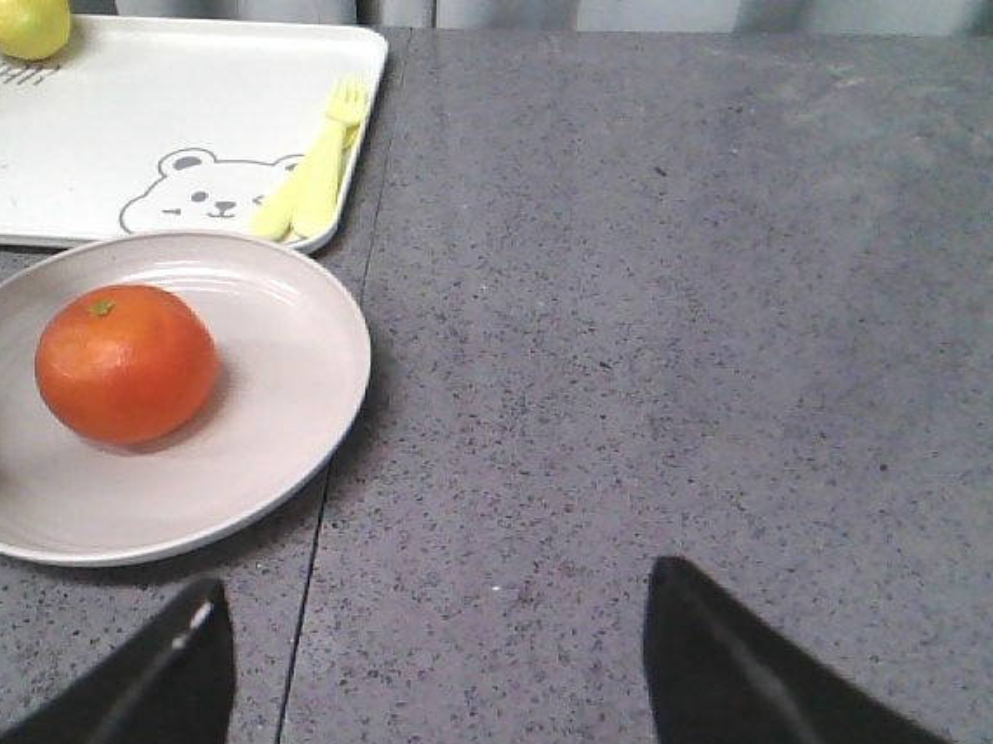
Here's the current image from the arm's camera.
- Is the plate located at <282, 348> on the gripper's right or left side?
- Left, as far as I can tell.
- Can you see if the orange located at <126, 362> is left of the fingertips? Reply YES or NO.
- YES.
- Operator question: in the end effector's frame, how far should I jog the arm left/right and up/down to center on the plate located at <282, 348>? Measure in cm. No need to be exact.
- The gripper should go 8 cm left and 5 cm down.
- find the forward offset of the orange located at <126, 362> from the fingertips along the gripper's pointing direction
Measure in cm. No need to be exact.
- Roughly 24 cm ahead of the tips.
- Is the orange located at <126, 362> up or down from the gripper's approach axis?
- It's down.
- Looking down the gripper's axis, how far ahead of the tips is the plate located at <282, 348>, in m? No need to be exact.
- 0.30 m ahead.
